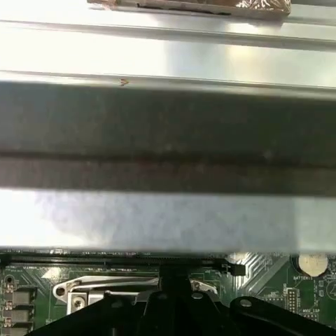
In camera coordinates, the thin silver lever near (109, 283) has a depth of seventeen centimetres.
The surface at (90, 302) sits sixteen centimetres from the camera.
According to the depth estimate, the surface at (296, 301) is eighteen centimetres from the camera.
